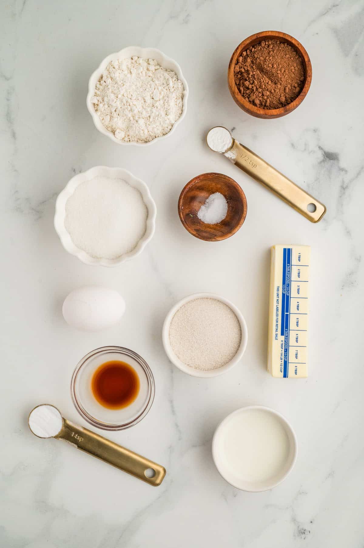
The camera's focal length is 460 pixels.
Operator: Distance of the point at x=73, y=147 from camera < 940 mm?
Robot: yes
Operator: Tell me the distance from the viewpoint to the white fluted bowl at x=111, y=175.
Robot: It's 405 mm away.
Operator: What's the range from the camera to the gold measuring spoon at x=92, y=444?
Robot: Roughly 424 mm.
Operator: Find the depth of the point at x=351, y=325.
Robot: Around 447 mm.
